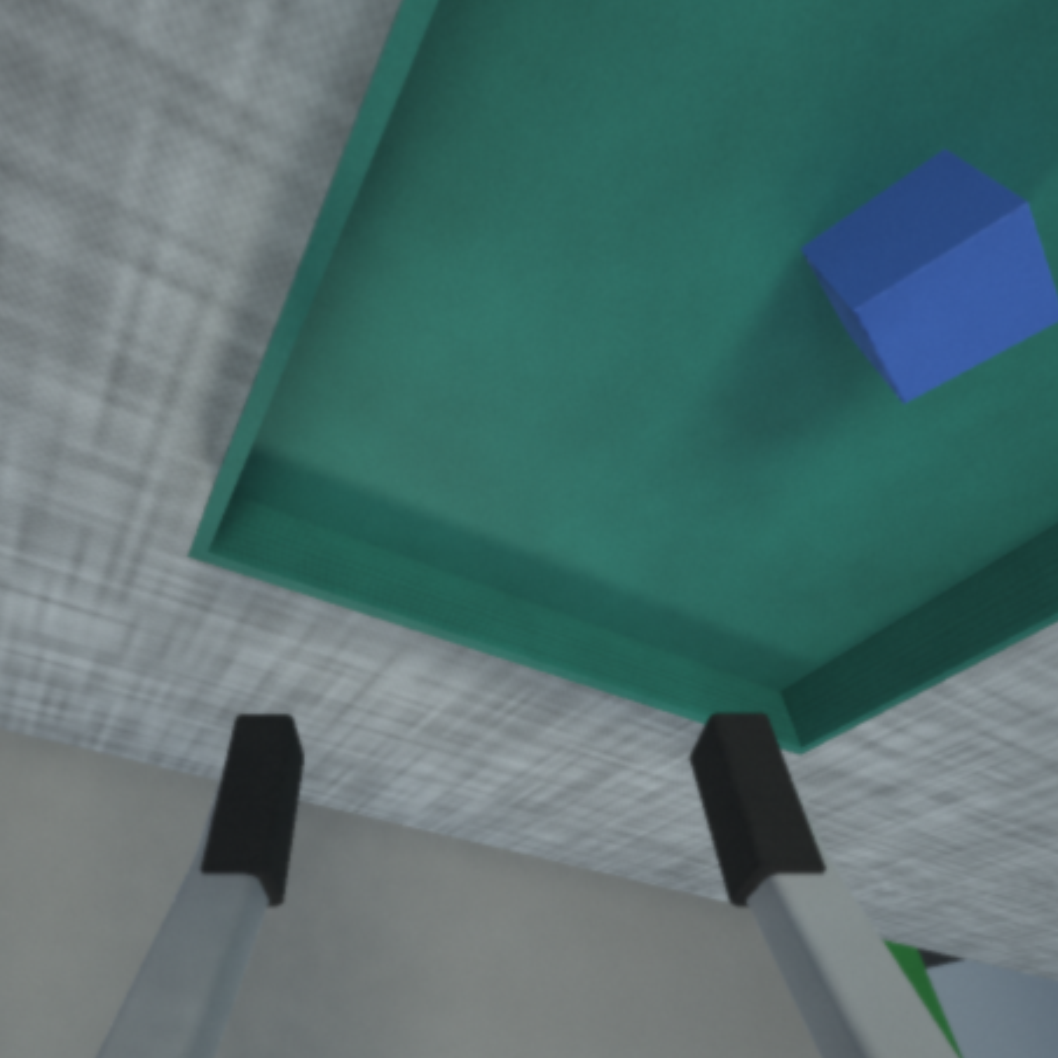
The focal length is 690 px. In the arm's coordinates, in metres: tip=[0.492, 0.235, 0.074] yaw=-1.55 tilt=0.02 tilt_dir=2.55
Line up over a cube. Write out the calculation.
Cube: pixel (937, 275)
Spot straight below the gripper: (484, 475)
Gap right in the picture ≈ 0.064 m
Gap up in the picture ≈ 0.060 m
Picture right, in the arm's axes = (cos(yaw), sin(yaw)) = (cos(-1.55), sin(-1.55)) = (0.021, -1.000)
Picture up, in the arm's axes = (-sin(yaw), cos(yaw)) = (1.000, 0.021)
Move = gap right * picture right + gap up * picture up = 0.064 * (0.021, -1.000) + 0.060 * (1.000, 0.021) = (0.061, -0.063) m
Target = tip + move = (0.492, 0.235) + (0.061, -0.063) = (0.553, 0.172) m
Length of the move = sqrt(0.061^2 + (-0.063)^2) = 0.088 m
Already lined up (within 0.02 m)? 0.088 >= 0.02, so no
